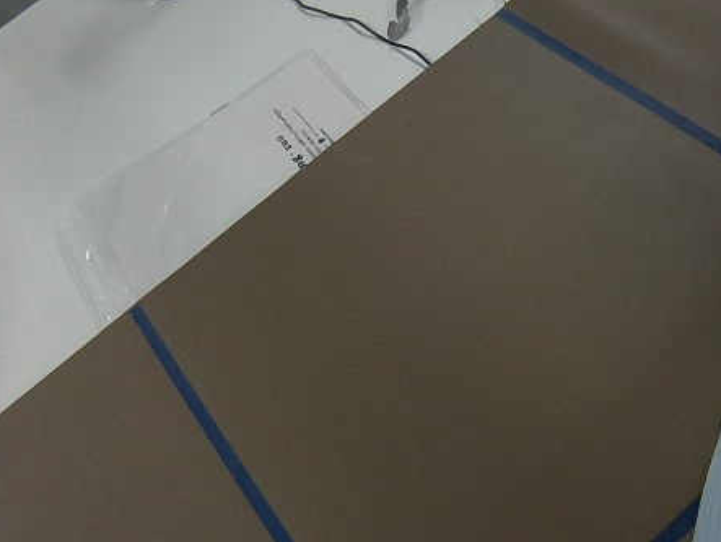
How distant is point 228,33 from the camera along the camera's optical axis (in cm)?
94.8

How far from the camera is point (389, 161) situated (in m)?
0.617

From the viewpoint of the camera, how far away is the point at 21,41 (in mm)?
1088

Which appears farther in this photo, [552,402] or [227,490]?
[227,490]

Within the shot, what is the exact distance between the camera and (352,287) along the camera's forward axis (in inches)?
22.32

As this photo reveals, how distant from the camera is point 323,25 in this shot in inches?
35.34

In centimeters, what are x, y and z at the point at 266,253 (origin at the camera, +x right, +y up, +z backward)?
(-7.4, 1.4, -61.1)

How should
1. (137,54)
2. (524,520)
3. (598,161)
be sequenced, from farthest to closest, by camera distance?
(137,54), (598,161), (524,520)

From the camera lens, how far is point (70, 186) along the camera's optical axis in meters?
0.897

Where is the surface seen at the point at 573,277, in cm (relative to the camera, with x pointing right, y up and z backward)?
(14.6, -0.4, -50.9)

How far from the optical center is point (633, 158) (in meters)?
0.540

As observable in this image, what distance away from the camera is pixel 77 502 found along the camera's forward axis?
553 millimetres

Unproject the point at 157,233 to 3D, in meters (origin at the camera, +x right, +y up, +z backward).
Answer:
(-0.210, 0.039, -0.810)

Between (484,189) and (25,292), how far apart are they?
52.4 cm

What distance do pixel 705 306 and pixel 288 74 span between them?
56.2cm

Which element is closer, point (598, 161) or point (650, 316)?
point (650, 316)

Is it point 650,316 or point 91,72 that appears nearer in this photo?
point 650,316

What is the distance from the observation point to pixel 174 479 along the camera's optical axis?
0.536 m

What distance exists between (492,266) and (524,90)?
16.5 cm

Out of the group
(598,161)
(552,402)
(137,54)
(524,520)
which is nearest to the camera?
(524,520)

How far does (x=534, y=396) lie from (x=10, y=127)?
79.6 cm

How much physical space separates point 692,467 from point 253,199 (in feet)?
1.676

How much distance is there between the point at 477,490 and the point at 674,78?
0.344 meters
